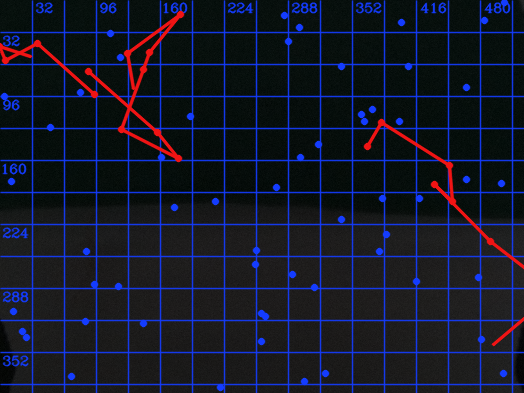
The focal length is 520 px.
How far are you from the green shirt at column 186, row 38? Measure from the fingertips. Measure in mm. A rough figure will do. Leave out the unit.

157

